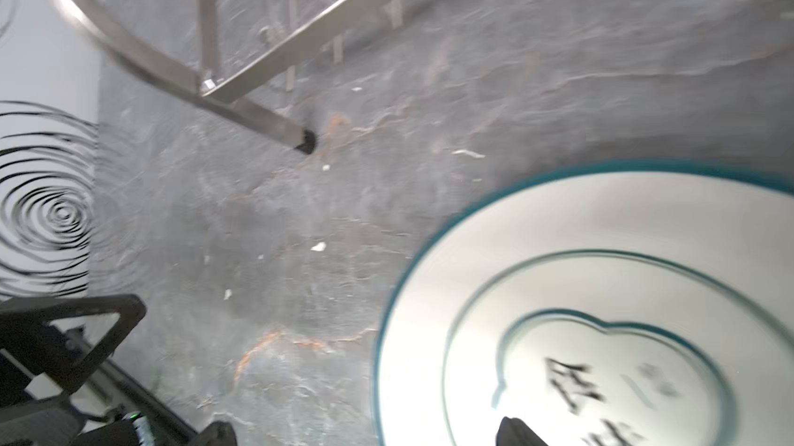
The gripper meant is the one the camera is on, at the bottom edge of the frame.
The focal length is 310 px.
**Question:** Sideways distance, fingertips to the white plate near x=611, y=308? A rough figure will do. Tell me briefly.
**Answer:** Maybe 109 millimeters to the right.

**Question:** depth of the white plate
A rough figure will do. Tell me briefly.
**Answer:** Around 136 millimeters.

